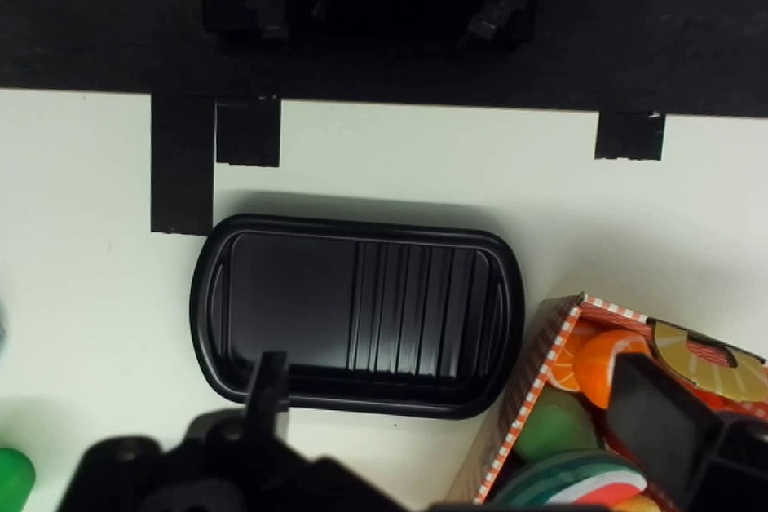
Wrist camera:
**Question:** Could a parallel gripper set to 8 inches close around the black tray seen at column 296, row 306?
A: Yes
B: No
**Answer:** A

**Question:** Estimate the camera's range to the orange plushie seen at column 593, row 371.
A: 15.9 inches
B: 52.7 inches
C: 96.0 inches
D: 28.9 inches
**Answer:** A

**Question:** Estimate the camera's range to the black tray seen at column 296, row 306.
A: 13.5 inches
B: 28.0 inches
C: 19.4 inches
D: 40.2 inches
**Answer:** C

**Question:** Could you tell me how long the black tray seen at column 296, row 306 is in the real world?
A: 4.7 inches
B: 22.0 inches
C: 2.2 inches
D: 10.2 inches
**Answer:** D

